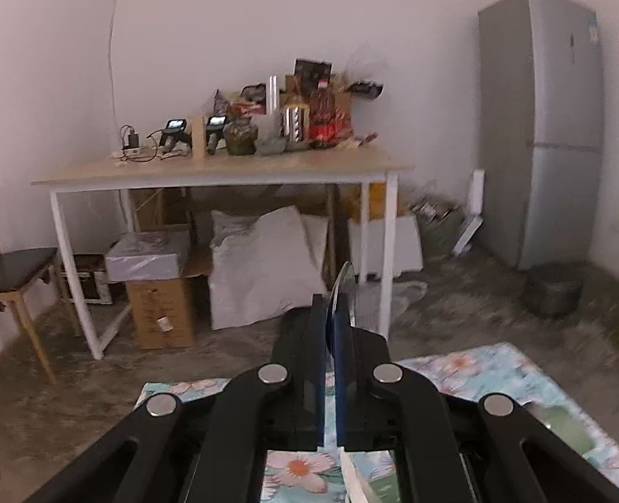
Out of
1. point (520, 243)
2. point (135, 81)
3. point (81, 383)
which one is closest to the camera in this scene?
point (81, 383)

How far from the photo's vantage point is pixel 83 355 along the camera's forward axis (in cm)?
121.3

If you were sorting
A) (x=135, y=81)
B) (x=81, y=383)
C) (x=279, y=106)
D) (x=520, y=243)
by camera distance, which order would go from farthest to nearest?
1. (x=135, y=81)
2. (x=520, y=243)
3. (x=279, y=106)
4. (x=81, y=383)

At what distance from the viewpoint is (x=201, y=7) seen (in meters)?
1.834

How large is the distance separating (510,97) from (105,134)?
258.0cm

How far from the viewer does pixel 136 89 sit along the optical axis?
2.026m

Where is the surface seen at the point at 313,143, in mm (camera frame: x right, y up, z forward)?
(12, 414, 1329)

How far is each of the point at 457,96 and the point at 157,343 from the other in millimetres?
2197

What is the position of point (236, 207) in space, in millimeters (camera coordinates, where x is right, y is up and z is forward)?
(-373, 223, 1792)

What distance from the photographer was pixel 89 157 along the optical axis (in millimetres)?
1887

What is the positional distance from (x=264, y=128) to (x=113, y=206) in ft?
4.938

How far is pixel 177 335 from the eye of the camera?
1.318 metres

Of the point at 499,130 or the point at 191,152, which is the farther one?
the point at 499,130

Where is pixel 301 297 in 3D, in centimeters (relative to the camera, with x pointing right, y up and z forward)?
(-3.8, -20.5, 158.3)

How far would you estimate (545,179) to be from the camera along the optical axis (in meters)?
1.596

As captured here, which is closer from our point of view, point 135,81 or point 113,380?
point 113,380

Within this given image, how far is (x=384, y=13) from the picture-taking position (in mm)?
1832

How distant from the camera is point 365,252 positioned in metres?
1.612

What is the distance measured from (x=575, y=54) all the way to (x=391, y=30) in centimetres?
115.3

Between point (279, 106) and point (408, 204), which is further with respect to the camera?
point (408, 204)

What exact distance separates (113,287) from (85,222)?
0.549m

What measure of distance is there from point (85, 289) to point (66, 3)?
1.657 m

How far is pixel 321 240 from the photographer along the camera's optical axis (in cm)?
159.1
